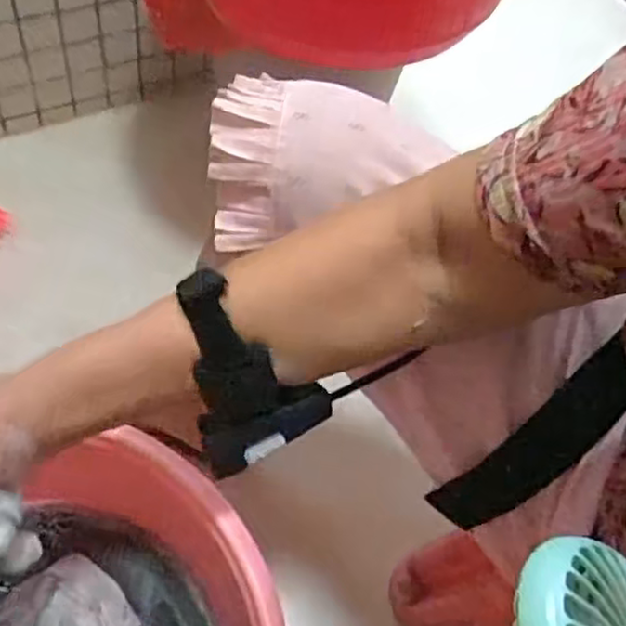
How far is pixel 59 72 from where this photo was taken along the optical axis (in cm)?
89.2

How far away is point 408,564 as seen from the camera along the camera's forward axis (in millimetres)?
714

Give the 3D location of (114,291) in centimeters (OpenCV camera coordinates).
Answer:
(-26.1, -3.0, 88.9)

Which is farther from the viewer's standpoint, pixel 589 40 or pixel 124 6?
pixel 589 40

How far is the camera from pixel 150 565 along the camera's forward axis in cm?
51.9

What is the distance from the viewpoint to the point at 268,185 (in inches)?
14.74

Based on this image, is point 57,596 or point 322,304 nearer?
point 322,304

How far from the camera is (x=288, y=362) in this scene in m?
0.330

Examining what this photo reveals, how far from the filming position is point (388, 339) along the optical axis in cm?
33.4

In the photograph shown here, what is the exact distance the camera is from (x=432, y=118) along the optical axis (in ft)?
5.072

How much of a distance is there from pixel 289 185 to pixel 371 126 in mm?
54

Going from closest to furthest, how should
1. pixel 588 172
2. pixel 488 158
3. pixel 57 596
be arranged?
pixel 588 172 → pixel 488 158 → pixel 57 596

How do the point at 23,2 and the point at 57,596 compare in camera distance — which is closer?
the point at 57,596

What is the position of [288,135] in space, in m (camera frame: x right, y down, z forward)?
(-0.014, -0.095, 0.365)

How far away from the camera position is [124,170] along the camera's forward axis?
941mm

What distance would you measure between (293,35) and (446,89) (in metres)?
0.994

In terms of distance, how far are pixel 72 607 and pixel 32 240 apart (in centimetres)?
50.6

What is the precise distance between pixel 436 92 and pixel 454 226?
1285 mm

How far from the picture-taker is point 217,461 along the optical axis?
14.38 inches

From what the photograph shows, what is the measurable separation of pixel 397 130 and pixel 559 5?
1.182 metres

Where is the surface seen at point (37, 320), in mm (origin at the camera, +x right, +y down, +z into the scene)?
(-344, 9, 839)

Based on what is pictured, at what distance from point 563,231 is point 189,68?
2.691 ft

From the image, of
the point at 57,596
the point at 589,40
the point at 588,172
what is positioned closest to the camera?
the point at 588,172
